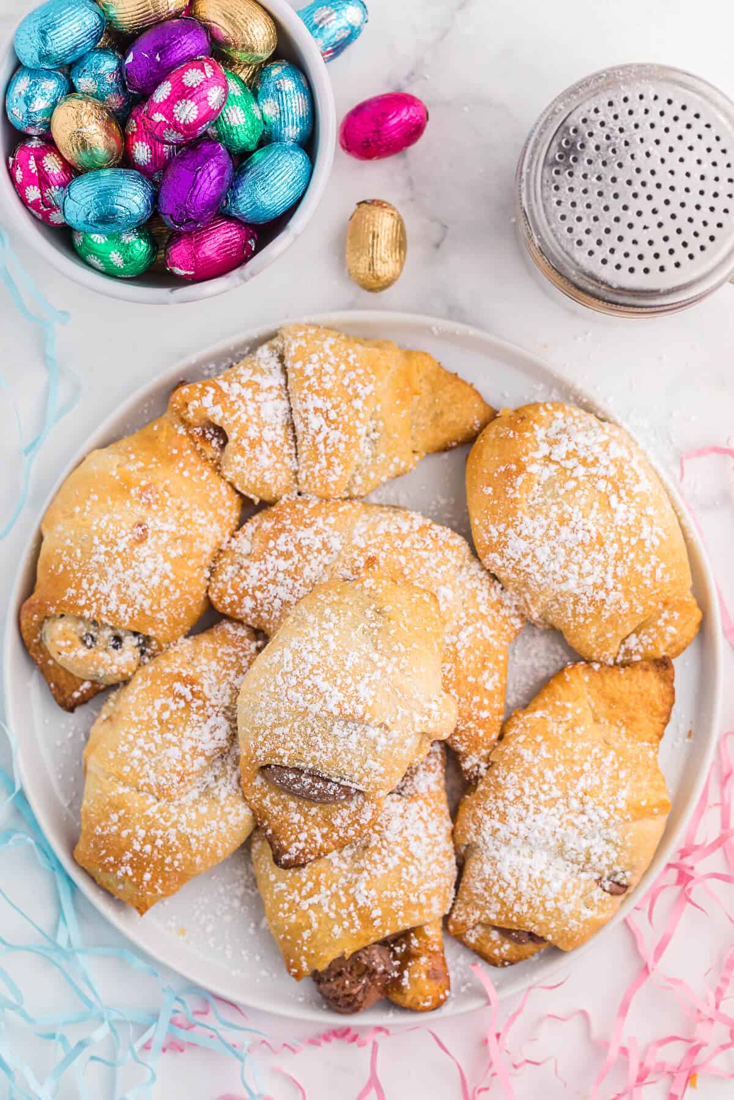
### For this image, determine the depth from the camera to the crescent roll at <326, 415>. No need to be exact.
Around 19 inches

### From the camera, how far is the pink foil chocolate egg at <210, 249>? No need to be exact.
Around 19 inches

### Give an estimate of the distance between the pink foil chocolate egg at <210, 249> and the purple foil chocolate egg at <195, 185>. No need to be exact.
Around 1 inch

